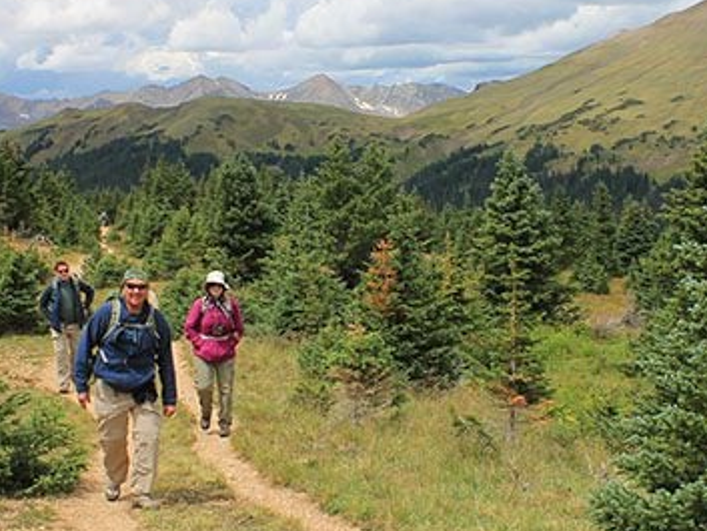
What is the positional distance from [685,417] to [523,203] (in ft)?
83.6

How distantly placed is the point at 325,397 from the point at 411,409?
69.7 inches

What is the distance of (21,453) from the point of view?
1180cm

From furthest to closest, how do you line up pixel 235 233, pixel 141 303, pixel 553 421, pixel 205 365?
1. pixel 235 233
2. pixel 553 421
3. pixel 205 365
4. pixel 141 303

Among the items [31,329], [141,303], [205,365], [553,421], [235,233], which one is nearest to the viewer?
[141,303]

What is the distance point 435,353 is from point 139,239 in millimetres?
46211

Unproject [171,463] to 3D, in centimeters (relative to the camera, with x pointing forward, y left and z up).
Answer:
(1402, 279, -302)

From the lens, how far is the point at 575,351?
38378 mm

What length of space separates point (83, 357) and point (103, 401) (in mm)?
598

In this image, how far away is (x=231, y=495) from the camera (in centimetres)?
1234

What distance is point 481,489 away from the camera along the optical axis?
41.6 ft

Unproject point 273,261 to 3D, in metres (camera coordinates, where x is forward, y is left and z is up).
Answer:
(33.72, 2.95, 0.15)

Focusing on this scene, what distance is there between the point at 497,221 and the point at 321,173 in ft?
24.9

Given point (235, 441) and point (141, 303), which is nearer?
point (141, 303)

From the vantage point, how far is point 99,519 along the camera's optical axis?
10824mm

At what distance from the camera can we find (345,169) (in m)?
37.0

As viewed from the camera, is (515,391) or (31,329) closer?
(515,391)

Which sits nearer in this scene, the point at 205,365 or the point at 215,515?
the point at 215,515

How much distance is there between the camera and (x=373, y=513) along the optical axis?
11.3 m

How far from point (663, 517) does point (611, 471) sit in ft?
18.2

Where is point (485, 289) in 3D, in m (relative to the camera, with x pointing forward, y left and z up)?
(34.86, -4.84, -0.89)

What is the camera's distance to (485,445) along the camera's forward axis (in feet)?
50.3

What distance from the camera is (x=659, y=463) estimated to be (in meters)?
9.44
